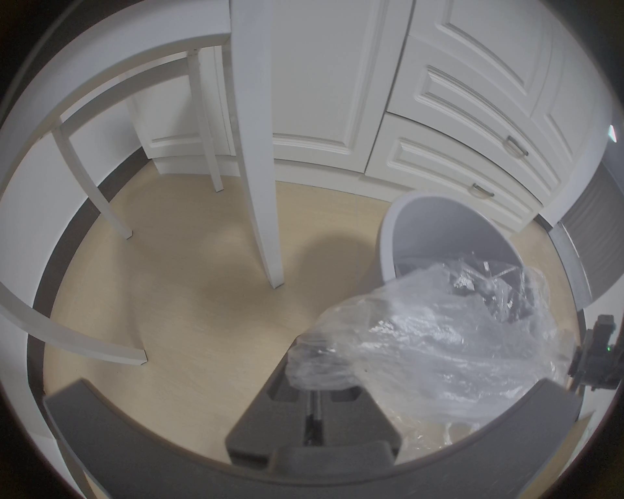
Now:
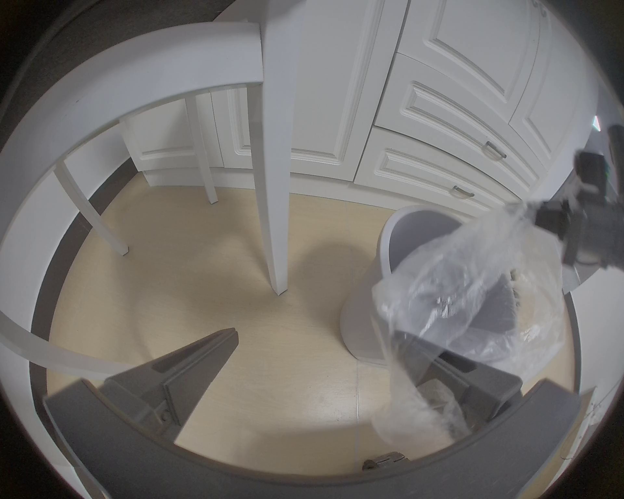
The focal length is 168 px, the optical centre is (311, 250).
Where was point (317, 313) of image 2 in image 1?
[314, 311]
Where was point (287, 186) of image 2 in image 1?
[269, 156]
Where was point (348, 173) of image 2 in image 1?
[359, 164]
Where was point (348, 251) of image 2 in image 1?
[354, 247]
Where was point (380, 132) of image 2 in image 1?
[393, 119]
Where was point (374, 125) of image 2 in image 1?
[387, 111]
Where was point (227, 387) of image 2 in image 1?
[211, 379]
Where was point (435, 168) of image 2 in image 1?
[453, 162]
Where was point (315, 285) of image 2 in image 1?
[315, 281]
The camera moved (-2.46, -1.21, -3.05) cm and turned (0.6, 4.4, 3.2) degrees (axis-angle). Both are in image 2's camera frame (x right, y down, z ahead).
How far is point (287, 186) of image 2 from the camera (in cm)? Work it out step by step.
In image 1: (269, 156)
Lens distortion: too large to triangulate
Estimated depth ~ 15.0 cm
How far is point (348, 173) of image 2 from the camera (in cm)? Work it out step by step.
In image 1: (359, 164)
Lens distortion: too large to triangulate
Estimated depth ~ 46.3 cm
